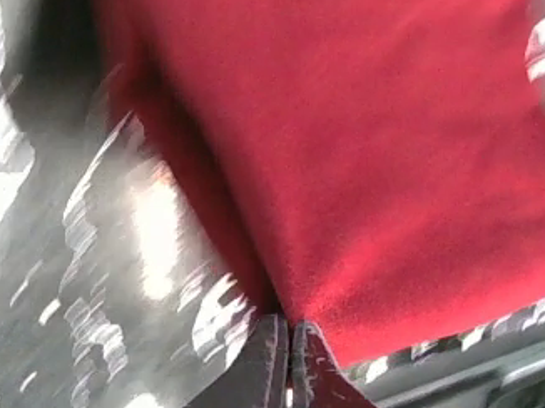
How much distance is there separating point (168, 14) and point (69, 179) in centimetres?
6.6

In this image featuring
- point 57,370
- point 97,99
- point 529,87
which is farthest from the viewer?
point 529,87

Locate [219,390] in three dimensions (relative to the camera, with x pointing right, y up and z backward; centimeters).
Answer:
(-0.8, -2.8, -9.6)

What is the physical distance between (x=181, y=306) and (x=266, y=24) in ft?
0.403

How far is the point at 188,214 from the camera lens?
10.56 inches

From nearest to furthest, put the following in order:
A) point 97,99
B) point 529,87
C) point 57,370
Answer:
1. point 97,99
2. point 57,370
3. point 529,87

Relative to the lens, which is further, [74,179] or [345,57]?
[345,57]

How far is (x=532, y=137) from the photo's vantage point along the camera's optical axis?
1.011 ft

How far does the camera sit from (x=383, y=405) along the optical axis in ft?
1.392

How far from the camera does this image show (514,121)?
31.2 cm

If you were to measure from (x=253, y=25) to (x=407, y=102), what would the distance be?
8.4 cm

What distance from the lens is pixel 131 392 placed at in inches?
11.06

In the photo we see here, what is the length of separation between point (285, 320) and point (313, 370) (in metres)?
0.035

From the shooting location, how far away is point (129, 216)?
25.2 cm

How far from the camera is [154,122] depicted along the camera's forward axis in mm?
232

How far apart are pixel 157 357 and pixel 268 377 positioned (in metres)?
0.194

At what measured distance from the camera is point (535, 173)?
297 millimetres

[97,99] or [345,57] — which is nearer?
[97,99]

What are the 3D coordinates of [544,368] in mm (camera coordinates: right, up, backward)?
(247, -149, -572)

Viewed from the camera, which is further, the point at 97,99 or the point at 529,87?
the point at 529,87

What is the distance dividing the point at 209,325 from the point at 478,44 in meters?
0.189

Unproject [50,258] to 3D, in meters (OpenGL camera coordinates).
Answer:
(-0.080, -0.020, -0.237)

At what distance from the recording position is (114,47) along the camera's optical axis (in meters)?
0.225
